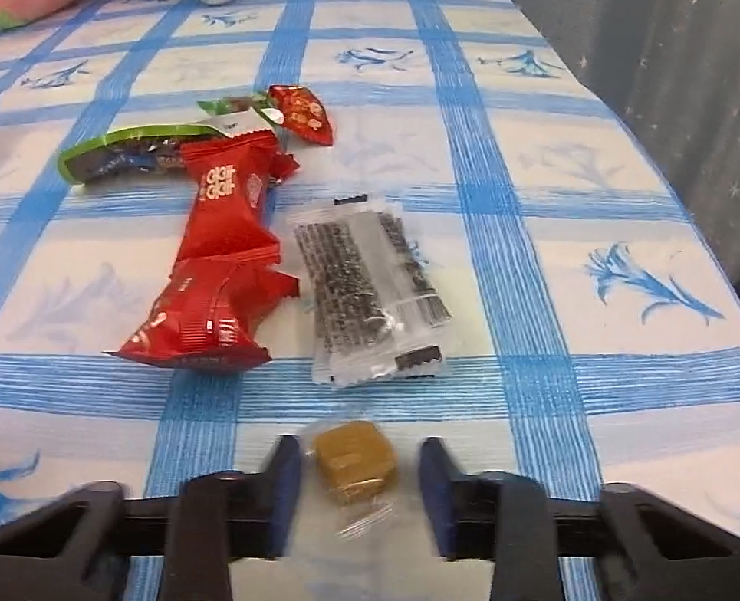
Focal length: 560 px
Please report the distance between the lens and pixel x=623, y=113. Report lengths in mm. 952 mm
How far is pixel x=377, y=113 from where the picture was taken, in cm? 33.0 cm
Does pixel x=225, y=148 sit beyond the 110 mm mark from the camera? yes
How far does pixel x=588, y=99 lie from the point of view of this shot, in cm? 36.0 cm
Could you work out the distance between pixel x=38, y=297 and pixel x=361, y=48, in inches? 11.5 in
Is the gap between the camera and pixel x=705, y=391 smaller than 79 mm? no
